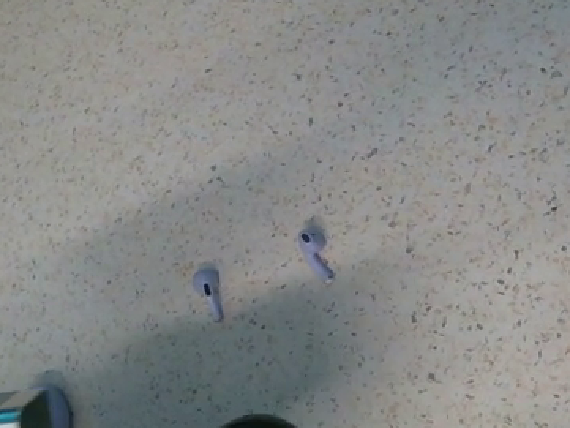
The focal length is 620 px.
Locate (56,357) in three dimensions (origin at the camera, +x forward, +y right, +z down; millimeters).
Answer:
(437, -164, 103)

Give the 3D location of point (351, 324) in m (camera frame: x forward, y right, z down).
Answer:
(0.335, 0.036, 0.061)

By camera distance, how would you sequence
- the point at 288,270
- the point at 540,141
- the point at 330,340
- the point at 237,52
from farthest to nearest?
the point at 237,52, the point at 288,270, the point at 330,340, the point at 540,141

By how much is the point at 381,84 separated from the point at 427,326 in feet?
0.46

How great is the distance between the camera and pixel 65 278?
0.45m

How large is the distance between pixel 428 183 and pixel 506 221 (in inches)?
1.83

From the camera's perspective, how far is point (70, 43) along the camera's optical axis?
0.51 meters

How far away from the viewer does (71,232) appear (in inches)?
18.01

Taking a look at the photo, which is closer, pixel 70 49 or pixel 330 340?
pixel 330 340

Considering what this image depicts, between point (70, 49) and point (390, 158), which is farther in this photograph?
point (70, 49)

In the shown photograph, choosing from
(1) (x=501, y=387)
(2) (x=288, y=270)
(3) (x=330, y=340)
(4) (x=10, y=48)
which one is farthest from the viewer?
(4) (x=10, y=48)

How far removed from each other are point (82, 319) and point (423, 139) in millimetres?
263

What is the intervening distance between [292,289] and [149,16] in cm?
24.1

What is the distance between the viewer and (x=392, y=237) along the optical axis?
0.34 meters

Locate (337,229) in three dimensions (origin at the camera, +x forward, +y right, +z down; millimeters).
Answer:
(354, 30, 9)

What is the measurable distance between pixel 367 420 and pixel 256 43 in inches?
9.73

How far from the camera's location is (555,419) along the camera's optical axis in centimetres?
27.5

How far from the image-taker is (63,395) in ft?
1.39

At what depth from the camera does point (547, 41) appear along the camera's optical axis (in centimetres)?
32.2

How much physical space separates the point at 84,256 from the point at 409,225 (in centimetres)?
24.0

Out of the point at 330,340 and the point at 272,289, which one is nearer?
the point at 330,340

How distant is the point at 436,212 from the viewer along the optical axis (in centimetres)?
32.8

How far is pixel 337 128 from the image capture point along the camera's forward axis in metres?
0.37
